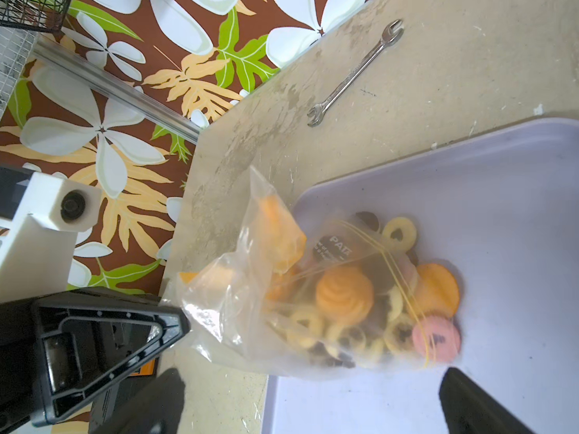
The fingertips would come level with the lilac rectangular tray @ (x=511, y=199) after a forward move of 11.2 centimetres.
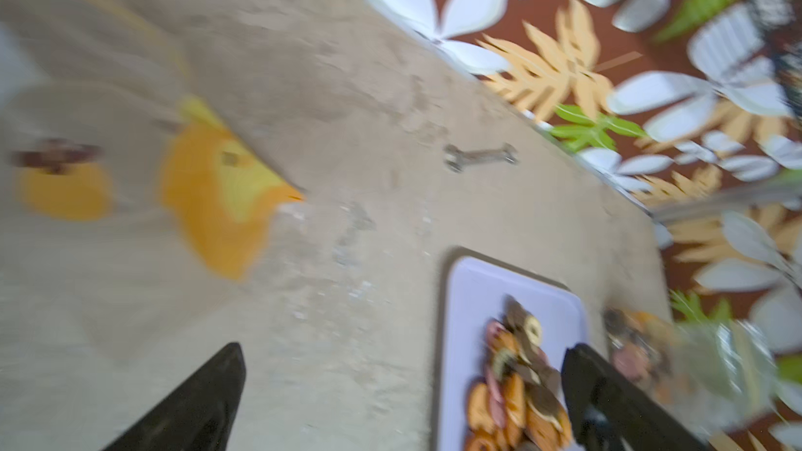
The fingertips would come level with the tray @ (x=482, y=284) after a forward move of 22.4 centimetres.
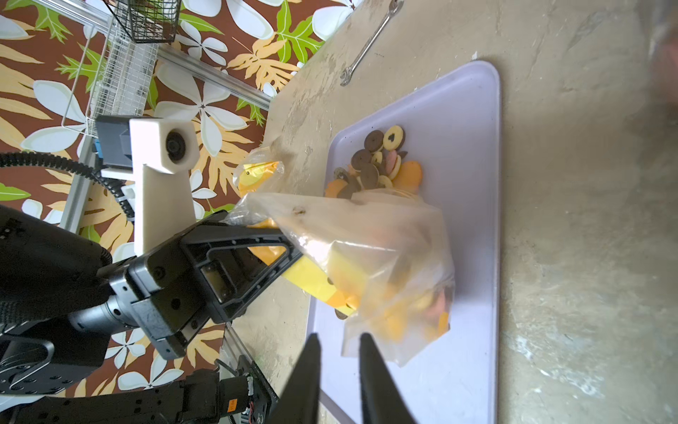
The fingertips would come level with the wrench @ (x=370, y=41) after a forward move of 41.1 centimetres.
